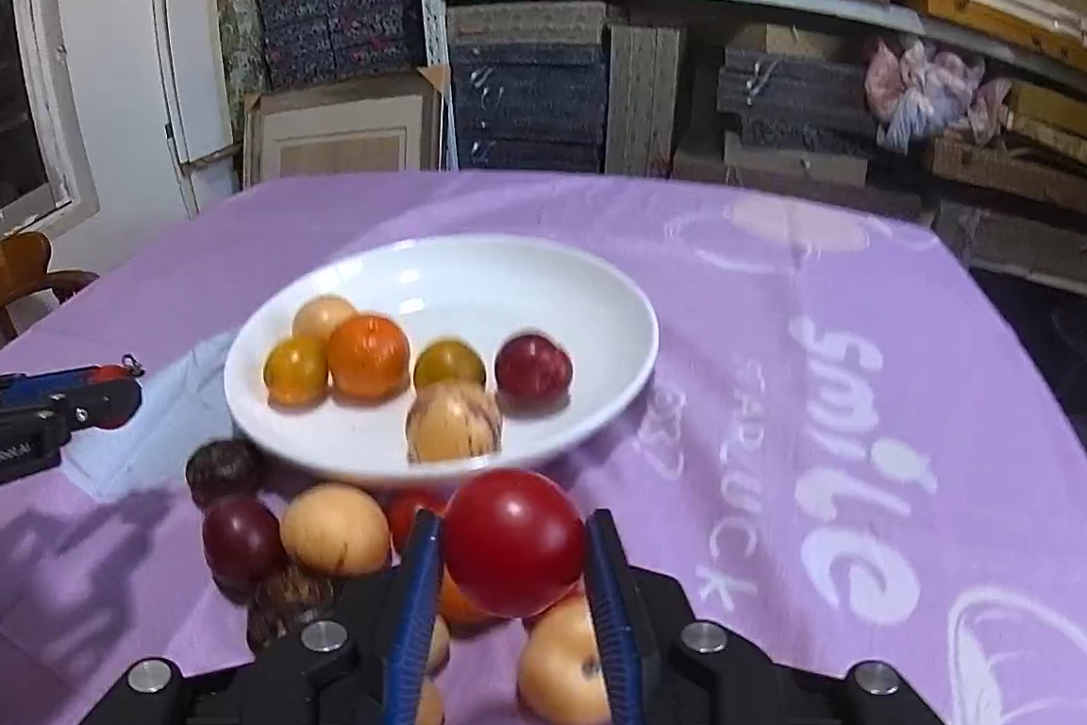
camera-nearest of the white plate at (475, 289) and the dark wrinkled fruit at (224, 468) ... The dark wrinkled fruit
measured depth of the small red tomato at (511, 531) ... 11.3cm
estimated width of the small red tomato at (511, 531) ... 2.9cm
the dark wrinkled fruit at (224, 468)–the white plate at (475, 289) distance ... 22.8cm
